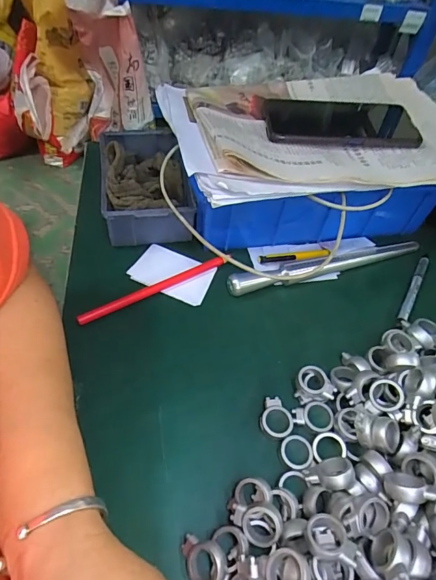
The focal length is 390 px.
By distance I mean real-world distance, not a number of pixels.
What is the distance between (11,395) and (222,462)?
0.526ft

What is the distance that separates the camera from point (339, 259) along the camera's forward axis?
0.418 metres

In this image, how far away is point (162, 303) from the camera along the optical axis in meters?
0.391

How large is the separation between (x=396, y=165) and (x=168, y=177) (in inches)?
9.74

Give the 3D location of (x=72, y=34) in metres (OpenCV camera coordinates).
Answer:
(-0.679, -1.191, 1.798)

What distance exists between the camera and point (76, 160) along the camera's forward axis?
72.18 inches

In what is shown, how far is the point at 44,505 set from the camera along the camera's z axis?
193 millimetres

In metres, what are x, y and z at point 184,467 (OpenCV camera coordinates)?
(-0.025, 0.135, 0.294)

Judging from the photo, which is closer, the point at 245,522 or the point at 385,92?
the point at 245,522

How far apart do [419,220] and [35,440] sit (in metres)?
0.445

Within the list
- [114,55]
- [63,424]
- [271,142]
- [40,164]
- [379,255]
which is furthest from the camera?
[40,164]

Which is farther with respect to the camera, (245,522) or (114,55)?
(114,55)

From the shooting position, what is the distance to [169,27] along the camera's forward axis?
1948 millimetres

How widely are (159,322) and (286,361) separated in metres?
0.127

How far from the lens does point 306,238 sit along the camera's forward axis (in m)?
0.442

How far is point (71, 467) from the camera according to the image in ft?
0.691

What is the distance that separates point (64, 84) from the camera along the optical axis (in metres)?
1.839

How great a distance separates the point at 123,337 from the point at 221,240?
0.480 feet

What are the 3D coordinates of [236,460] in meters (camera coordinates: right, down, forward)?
(0.015, 0.132, 0.299)

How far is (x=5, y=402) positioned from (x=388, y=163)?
38.2 centimetres

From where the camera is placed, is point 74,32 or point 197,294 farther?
point 74,32

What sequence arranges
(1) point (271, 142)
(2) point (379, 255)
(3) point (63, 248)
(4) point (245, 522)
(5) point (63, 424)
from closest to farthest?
(5) point (63, 424) < (4) point (245, 522) < (1) point (271, 142) < (2) point (379, 255) < (3) point (63, 248)

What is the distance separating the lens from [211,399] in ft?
1.083
